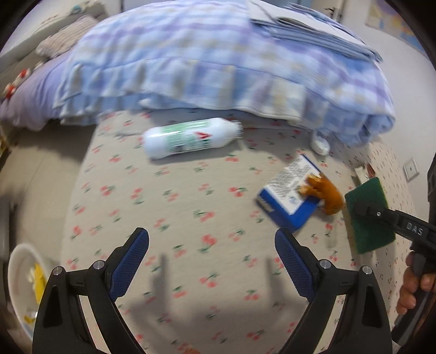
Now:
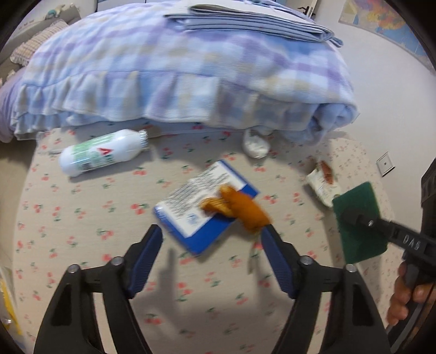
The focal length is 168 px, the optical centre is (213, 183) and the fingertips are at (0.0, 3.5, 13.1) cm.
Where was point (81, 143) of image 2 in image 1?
[170, 125]
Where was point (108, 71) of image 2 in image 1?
[200, 60]
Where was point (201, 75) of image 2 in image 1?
[291, 81]
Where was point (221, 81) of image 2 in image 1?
[305, 88]
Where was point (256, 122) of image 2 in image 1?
[323, 125]
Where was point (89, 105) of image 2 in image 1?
[177, 90]
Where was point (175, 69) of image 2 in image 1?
[270, 71]
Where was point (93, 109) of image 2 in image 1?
[180, 95]
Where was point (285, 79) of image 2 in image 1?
[347, 92]
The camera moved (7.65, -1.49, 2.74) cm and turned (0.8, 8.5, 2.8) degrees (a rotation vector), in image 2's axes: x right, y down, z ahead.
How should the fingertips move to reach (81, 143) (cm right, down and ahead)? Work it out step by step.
Same point in image 1: (170, 125)
Lens distortion: too large to triangulate
Depth by eye ≈ 14.9 cm
Right of the camera ≈ -15.7 cm
Down from the camera ≈ -4.8 cm
From the fingertips = (right, down, depth) - fingertips = (-15.7, -4.8, 14.9) - (0.0, 3.5, 13.1) = (-15.7, -8.3, 1.8) cm
Between the fingers? no
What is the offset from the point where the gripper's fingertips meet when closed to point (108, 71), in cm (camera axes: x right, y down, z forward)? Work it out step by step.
Same point in image 1: (200, 60)
Lens distortion: too large to triangulate
Depth by eye ≈ 13.7 cm
Right of the camera ≈ -12.5 cm
Down from the camera ≈ -13.5 cm
From the fingertips = (right, down, depth) - fingertips = (-12.5, -13.5, 13.7) - (0.0, 3.5, 13.1) = (-12.5, -17.0, 0.6) cm
Between the fingers? no
